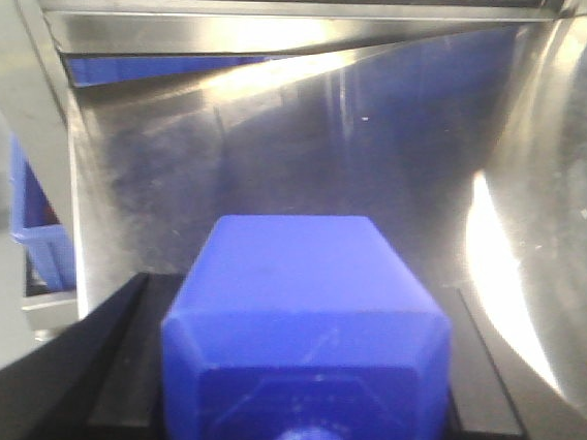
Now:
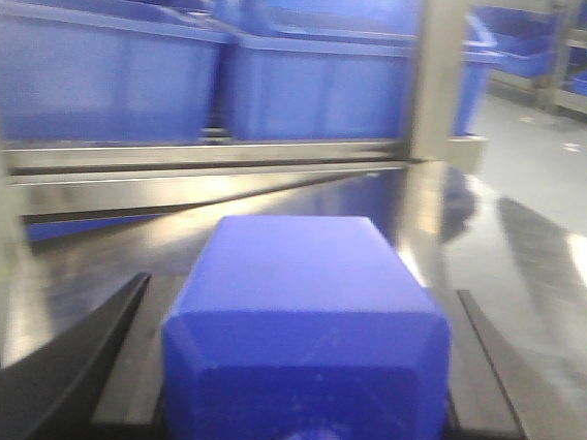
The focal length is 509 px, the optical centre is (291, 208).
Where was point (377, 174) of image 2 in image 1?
[509, 27]
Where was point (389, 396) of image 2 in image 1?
moved
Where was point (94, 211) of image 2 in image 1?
[152, 52]
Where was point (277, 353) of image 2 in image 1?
moved
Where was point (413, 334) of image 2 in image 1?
moved
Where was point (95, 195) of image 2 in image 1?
[153, 33]
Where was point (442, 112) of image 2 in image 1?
out of view
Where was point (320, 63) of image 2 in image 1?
out of view
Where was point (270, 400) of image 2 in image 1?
moved
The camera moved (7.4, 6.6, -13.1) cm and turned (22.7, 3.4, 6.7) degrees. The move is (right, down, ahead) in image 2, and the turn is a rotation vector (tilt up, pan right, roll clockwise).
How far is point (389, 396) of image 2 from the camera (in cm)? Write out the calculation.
In image 1: it moved, so can't triangulate
Depth by eye ≈ 7.3 cm
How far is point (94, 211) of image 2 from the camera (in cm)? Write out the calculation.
In image 1: (152, 52)
Lens distortion: small
With the camera's turn undone = (152, 52) rotated by (-22.7, -3.4, -6.7) degrees = (119, 276)
Parallax in y = 276 - 211 = 65 px
Pixels from centre = 276 - 208 = 68 px
Depth = (focal length * move down - pixels from centre * move ahead) / parallax = (509 * 6.6 - 68 * (-13.1)) / 65 = (3359.4 - (-890.8)) / 65 = 4250.2 / 65 = 65.4 cm
